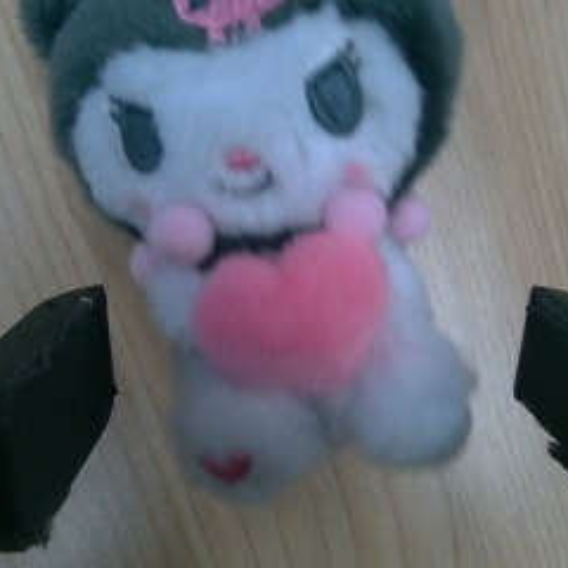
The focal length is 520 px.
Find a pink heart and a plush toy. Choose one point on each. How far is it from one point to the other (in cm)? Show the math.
Pink heart: at (289, 313), depth: about 8.0 cm
Plush toy: at (249, 112), depth: about 8.2 cm
Offset in the image plane: about 3.2 cm
Depth offset = 8.2 - 8.0 = 0.2 cm
Straight-line distance = sqrt(offset in the image plane^2 + depth offset^2) = sqrt(3.2^2 + 0.2^2) = 3.2 cm
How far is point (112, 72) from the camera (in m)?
0.08
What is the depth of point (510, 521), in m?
0.14
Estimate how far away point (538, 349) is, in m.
0.09
